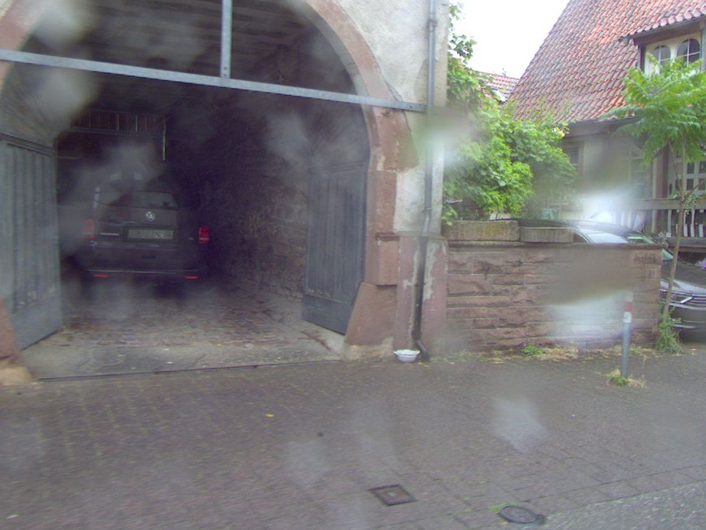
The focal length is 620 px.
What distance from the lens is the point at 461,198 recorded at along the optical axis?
9.68 meters

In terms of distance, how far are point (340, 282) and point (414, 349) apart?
3.75 ft

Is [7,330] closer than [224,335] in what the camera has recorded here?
Yes

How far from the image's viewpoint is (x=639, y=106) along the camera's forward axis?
7.60 m

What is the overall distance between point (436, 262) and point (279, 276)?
2.99 metres

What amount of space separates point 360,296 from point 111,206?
3.70m

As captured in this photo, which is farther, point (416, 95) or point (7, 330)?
point (416, 95)

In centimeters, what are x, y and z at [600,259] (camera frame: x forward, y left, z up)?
(776, -300, 7)

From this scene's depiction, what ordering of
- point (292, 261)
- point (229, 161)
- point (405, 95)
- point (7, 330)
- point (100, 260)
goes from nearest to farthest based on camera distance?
point (7, 330), point (405, 95), point (100, 260), point (292, 261), point (229, 161)

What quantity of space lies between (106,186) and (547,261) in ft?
18.5

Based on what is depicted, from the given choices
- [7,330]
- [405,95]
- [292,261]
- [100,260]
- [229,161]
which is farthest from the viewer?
[229,161]

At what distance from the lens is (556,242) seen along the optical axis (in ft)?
24.6

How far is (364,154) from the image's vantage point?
22.2 feet

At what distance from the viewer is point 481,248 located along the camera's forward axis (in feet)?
23.6

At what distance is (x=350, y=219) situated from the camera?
275 inches

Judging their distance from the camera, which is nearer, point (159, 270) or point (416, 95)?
point (416, 95)

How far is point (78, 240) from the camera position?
26.1ft

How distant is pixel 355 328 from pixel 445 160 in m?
2.22

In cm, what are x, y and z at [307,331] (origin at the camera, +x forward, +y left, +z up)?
(743, 55, -76)

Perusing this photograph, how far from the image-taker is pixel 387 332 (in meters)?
6.79

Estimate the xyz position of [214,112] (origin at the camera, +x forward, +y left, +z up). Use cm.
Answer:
(1149, 261, 276)

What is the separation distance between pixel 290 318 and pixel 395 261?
1.91 meters

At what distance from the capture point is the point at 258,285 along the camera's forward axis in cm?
979
